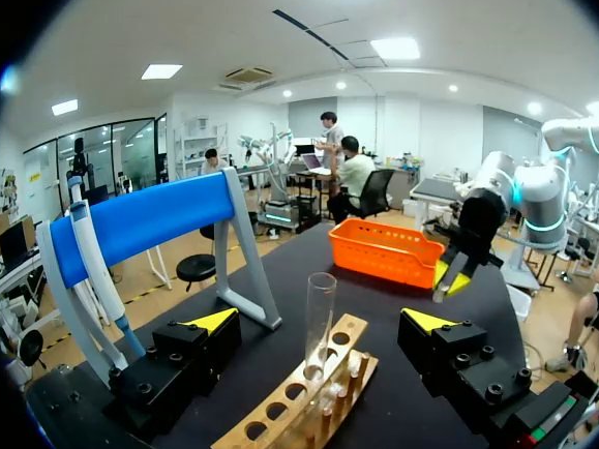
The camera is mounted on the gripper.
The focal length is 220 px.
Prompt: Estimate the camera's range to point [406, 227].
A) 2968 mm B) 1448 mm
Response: A

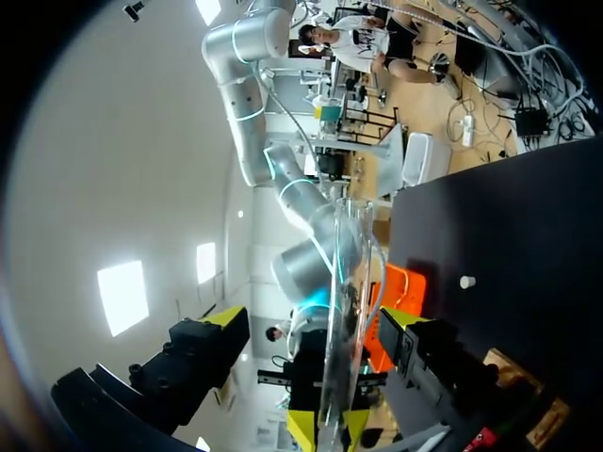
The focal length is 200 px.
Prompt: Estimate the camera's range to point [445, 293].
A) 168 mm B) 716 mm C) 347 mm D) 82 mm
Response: C

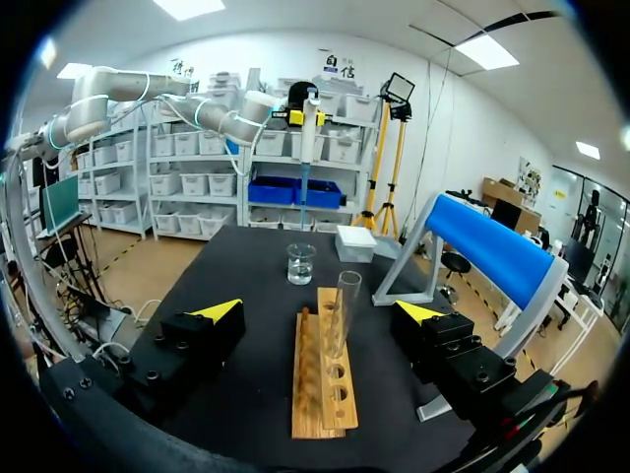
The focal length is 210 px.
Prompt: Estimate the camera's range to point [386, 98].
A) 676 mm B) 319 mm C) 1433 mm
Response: C

